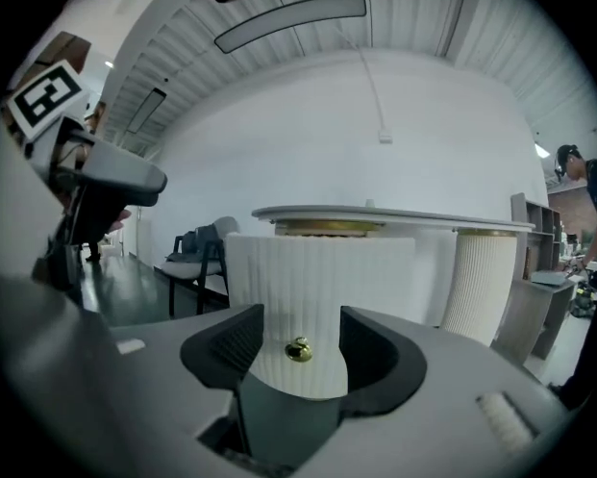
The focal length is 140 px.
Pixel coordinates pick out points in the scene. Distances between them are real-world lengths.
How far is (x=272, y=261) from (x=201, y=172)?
1625 mm

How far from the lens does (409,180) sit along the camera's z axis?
27.77 inches

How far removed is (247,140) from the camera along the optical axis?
105.1 centimetres

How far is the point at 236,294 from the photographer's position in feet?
0.508

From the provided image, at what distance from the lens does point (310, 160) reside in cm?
89.1

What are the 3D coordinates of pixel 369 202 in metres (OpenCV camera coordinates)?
(0.381, -0.195, 0.715)

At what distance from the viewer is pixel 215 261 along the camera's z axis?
0.992m

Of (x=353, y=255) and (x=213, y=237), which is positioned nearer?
(x=353, y=255)

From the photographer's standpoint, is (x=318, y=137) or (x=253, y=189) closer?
(x=318, y=137)

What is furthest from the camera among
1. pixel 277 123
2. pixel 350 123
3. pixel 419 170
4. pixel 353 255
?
pixel 277 123

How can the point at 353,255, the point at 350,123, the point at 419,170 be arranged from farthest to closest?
1. the point at 350,123
2. the point at 419,170
3. the point at 353,255

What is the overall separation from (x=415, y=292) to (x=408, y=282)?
0.867m

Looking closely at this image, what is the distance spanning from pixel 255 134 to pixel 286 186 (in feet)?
1.940

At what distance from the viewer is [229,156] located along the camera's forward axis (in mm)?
1116

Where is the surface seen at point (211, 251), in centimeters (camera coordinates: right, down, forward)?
(-67.4, 9.9, 102.3)

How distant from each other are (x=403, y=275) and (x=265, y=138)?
4.141 feet

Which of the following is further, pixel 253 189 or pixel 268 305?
pixel 253 189

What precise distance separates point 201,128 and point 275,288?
209.9 cm

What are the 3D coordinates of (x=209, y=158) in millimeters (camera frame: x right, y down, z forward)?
(-899, -802, 1205)

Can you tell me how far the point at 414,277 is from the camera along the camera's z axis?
699mm

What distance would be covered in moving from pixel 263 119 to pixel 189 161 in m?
1.017

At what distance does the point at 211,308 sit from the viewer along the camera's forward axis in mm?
1087

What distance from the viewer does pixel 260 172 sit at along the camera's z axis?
1017 millimetres
